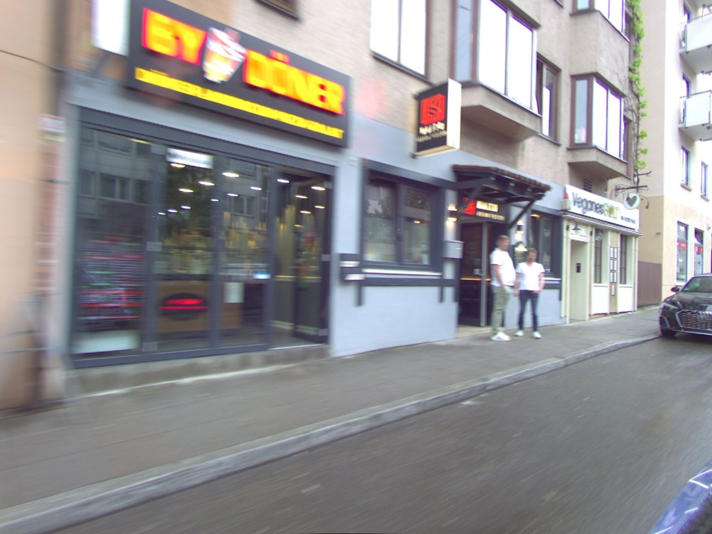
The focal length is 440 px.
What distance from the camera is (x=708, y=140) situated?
67.6ft

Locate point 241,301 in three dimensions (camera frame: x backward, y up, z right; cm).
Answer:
(-680, -52, -177)

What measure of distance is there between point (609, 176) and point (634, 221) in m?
2.28

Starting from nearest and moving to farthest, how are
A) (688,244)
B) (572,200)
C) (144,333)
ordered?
(144,333), (572,200), (688,244)

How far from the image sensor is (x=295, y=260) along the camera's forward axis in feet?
23.2

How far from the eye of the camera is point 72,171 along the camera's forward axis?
13.8 feet

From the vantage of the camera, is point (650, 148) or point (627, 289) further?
point (650, 148)

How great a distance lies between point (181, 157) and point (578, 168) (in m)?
10.3

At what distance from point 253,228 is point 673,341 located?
8.76 meters

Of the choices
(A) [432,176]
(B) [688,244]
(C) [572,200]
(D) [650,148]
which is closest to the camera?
(A) [432,176]

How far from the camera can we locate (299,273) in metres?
7.60

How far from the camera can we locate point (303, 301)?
25.1 feet

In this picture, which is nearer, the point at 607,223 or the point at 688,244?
the point at 607,223

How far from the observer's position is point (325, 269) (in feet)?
20.8

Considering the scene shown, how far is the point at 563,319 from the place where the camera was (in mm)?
11019

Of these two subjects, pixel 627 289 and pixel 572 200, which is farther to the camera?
pixel 627 289

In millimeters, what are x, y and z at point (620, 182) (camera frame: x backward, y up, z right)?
(-13503, 2474, 8025)

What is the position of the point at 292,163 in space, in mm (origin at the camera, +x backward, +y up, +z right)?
(-5860, 1326, -852)

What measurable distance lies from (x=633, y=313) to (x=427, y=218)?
29.5 feet

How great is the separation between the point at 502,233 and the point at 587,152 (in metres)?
4.62

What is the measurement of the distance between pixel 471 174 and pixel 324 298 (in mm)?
3918

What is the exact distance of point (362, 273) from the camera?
6485mm

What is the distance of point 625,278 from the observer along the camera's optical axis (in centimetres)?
1441
